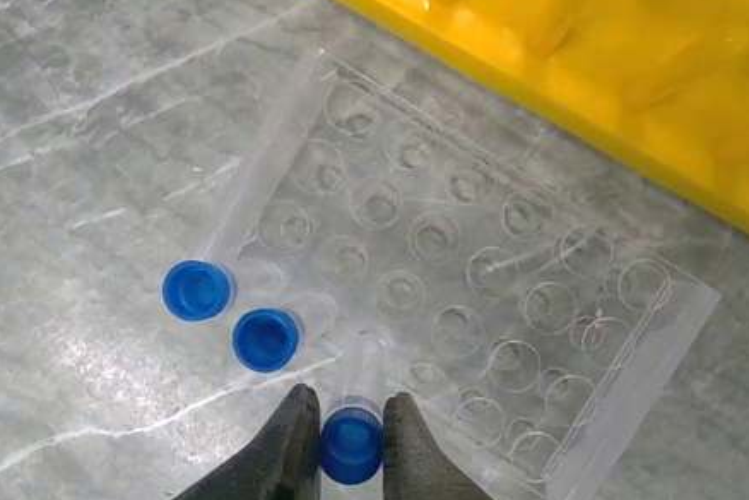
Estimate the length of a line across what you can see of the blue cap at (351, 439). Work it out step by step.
Real size: about 1.3 cm
Opposite edges: (351, 408), (351, 483)
Size in the image = 483 - 408 = 75 px
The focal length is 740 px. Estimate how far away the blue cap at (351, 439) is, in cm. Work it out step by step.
Depth = focal length * real size / size in the image = 740 * 1.3 / 75 = 12.8 cm
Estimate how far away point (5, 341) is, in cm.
24.5
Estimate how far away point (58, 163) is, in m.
0.24
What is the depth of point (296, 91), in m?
0.23
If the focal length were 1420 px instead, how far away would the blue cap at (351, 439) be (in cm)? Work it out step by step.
Depth = focal length * real size / size in the image = 1420 * 1.3 / 75 = 24.6 cm
